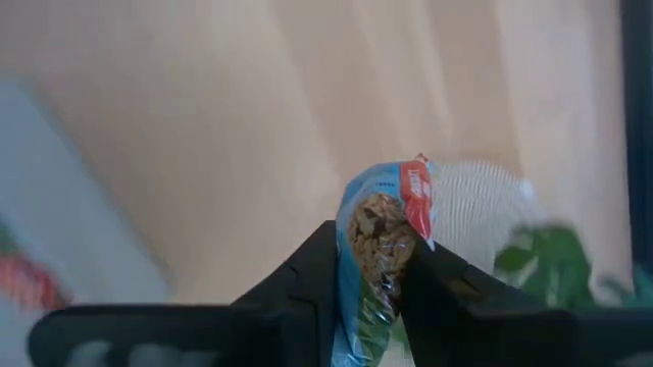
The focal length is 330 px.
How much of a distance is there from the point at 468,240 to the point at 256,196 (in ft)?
0.536

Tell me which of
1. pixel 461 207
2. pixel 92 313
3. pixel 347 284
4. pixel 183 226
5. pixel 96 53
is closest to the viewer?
pixel 92 313

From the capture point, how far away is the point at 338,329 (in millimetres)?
85

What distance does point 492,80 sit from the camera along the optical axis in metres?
0.233

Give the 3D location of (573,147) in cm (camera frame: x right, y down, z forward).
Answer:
(19.9, -2.9, 26.6)

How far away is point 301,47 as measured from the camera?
0.653 ft

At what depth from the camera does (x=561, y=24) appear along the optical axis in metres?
0.233

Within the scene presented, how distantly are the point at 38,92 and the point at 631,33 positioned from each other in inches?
15.48

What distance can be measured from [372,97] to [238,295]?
6.58 inches

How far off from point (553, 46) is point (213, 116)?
0.791 feet

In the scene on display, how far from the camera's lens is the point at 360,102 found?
0.713 ft

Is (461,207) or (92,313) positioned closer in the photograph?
(92,313)

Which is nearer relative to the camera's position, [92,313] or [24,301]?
[92,313]

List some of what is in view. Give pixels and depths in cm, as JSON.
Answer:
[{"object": "blue granola bar", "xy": [380, 240], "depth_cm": 8.0}]

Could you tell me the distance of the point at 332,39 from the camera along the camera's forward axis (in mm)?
202

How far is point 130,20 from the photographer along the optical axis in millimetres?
176

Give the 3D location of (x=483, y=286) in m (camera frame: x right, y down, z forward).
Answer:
(0.030, 0.020, 0.064)

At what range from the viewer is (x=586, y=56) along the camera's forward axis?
9.63 inches
